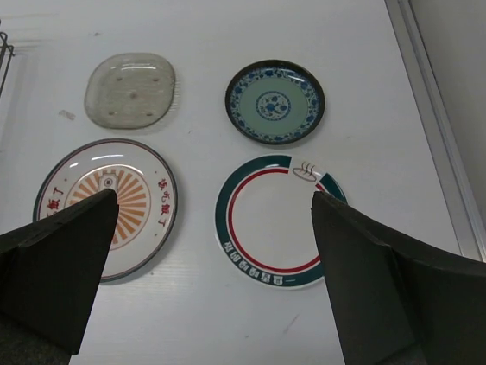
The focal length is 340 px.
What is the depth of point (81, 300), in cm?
11.4
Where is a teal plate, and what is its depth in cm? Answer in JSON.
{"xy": [274, 99], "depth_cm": 53.4}
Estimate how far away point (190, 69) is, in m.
0.568
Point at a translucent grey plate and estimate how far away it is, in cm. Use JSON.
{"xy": [130, 87], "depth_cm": 55.7}
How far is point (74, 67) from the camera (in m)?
0.581
